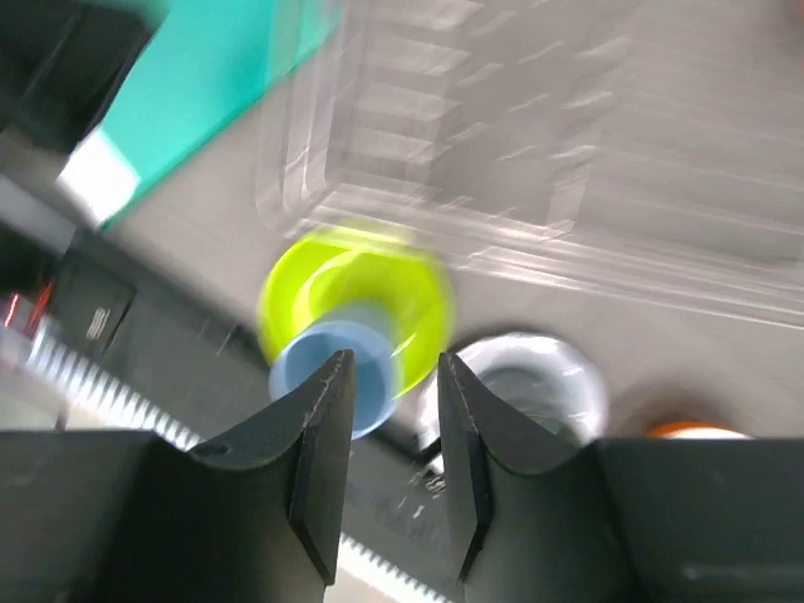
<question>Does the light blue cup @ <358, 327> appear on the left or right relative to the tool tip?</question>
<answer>Left.</answer>
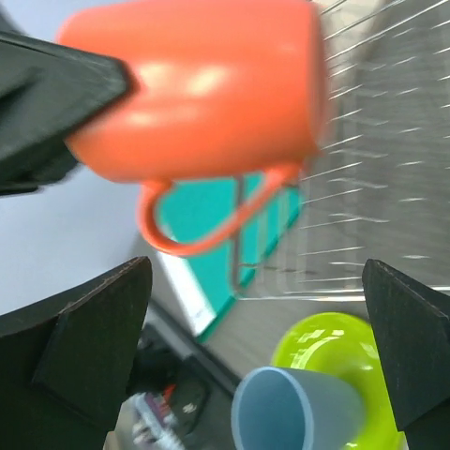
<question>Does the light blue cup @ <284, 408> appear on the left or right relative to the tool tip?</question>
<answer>Right.</answer>
